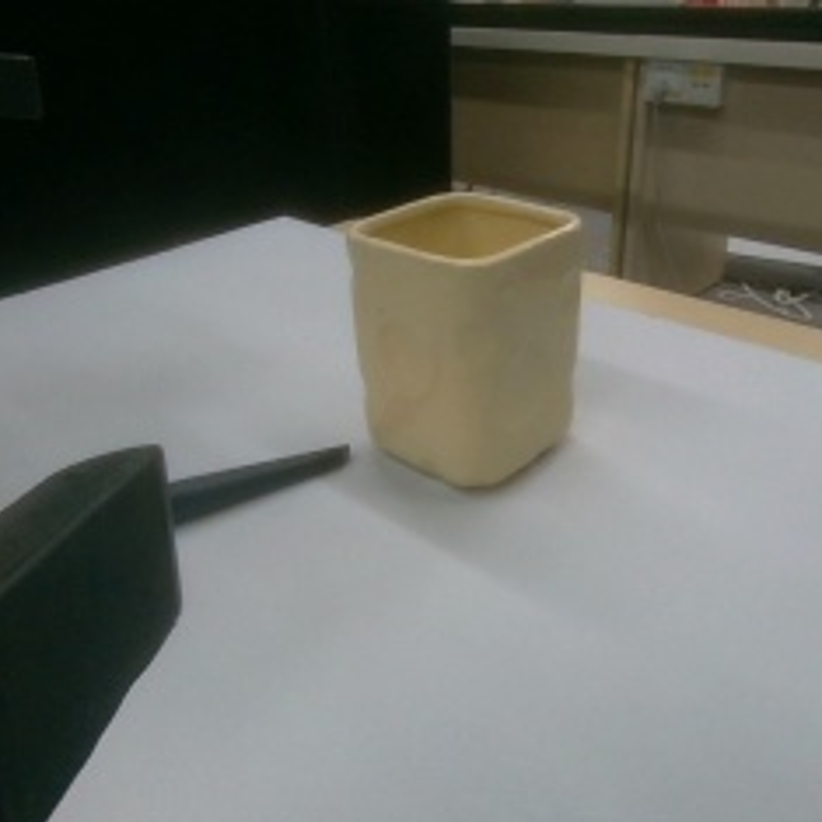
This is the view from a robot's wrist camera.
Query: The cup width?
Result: 0.095m
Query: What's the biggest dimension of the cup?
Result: 0.139m
